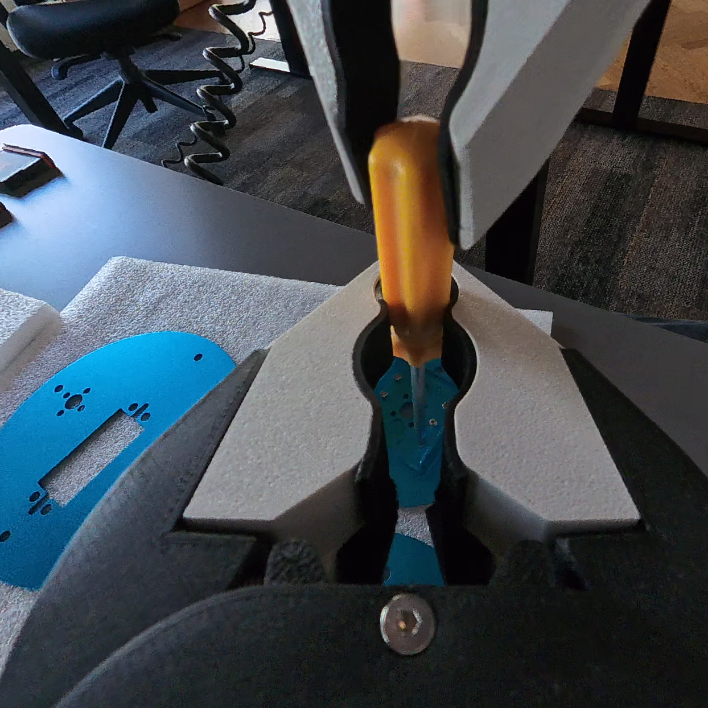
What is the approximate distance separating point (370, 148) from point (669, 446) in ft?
0.241

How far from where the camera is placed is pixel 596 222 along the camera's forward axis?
1170 millimetres

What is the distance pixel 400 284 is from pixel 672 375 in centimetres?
16.5

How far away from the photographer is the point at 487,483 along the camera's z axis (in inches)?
2.71

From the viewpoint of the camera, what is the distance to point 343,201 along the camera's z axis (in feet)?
4.758

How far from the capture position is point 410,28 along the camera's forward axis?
2163 mm

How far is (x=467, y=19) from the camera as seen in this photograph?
6.908 feet

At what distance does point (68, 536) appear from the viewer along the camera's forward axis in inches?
8.48

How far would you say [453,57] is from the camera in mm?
1896

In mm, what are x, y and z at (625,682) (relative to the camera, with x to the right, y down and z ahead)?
(28, 32, 46)

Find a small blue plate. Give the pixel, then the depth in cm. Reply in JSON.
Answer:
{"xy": [411, 473], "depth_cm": 19.2}

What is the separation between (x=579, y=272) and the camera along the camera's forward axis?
109.4cm

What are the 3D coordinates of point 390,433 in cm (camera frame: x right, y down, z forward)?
(1.9, 3.2, 20.3)

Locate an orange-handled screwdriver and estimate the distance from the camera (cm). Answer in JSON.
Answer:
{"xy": [411, 218], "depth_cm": 8.2}
